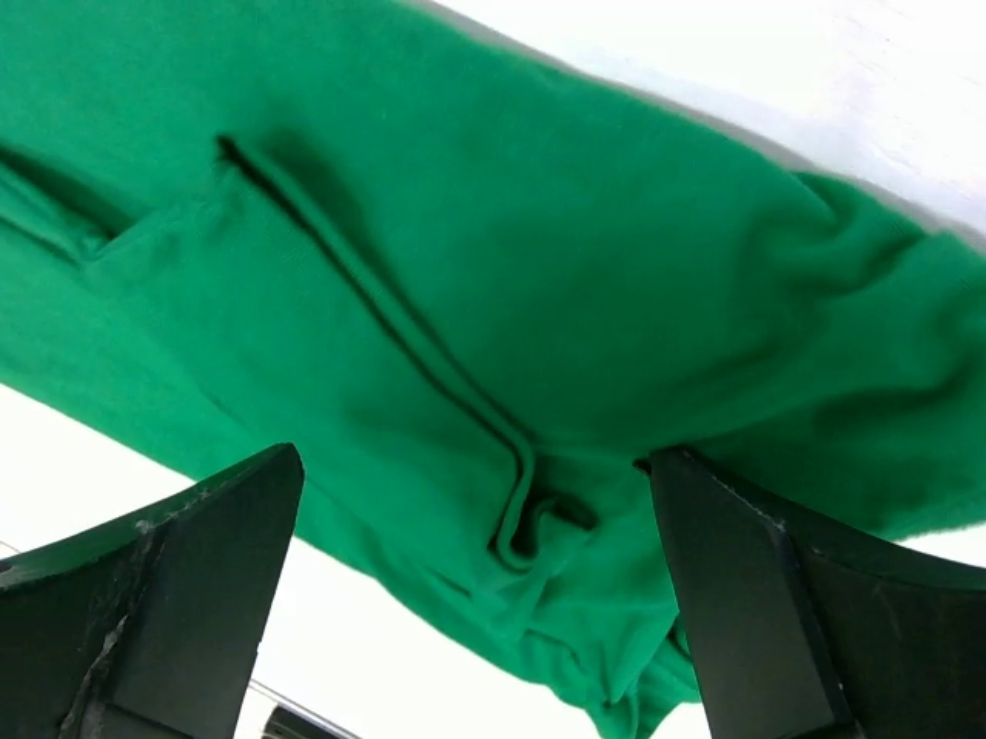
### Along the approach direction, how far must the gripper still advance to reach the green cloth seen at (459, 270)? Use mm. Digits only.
16

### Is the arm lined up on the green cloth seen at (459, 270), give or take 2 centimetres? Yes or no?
no

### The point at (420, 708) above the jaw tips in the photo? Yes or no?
no

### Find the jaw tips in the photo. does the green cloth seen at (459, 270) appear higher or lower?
higher

